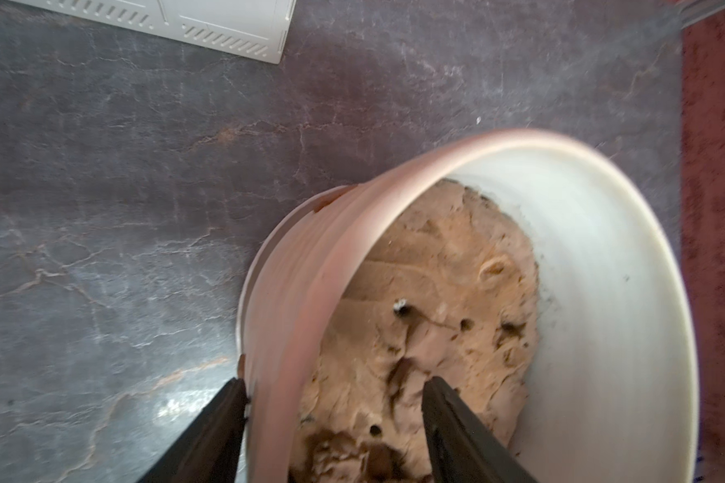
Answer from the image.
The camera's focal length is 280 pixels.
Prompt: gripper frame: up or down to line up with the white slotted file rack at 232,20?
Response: up

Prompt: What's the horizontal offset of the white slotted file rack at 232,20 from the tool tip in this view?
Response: left by 0.072 m

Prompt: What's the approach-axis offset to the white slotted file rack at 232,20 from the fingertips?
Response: 0.175 m

